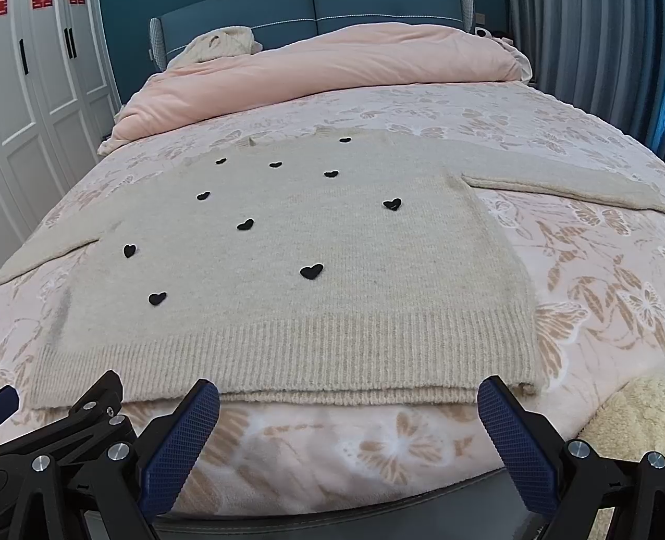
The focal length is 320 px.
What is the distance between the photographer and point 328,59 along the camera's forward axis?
94.5 cm

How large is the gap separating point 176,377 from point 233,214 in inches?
7.74

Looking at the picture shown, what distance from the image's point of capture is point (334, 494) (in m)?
0.14

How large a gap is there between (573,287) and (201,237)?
329 mm

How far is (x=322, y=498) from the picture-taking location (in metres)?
0.14

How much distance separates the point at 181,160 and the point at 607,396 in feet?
2.46

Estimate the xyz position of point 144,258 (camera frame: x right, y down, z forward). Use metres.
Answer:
(-0.198, -0.016, 0.302)

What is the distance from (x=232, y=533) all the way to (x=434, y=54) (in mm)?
1441

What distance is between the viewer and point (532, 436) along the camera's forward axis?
6.7 cm

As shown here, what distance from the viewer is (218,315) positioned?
219 mm

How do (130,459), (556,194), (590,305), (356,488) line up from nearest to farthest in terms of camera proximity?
(130,459) < (356,488) < (590,305) < (556,194)

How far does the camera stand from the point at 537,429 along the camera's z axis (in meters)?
0.07

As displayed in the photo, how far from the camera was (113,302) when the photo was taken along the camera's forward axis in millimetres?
255

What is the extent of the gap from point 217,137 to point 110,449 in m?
0.78

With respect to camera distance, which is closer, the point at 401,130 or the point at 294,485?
the point at 294,485

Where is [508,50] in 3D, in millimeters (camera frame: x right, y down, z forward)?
(835, -1096, 1137)

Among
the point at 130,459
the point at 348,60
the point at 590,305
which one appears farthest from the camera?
the point at 348,60

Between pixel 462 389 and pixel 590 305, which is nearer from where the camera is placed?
pixel 462 389

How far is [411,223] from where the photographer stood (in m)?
0.26

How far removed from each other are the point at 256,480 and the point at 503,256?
0.687ft

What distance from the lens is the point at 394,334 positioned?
17.7 centimetres

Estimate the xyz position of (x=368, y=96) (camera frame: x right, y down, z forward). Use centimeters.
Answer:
(10.1, -52.4, 87.3)

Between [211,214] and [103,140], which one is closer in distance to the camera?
[211,214]
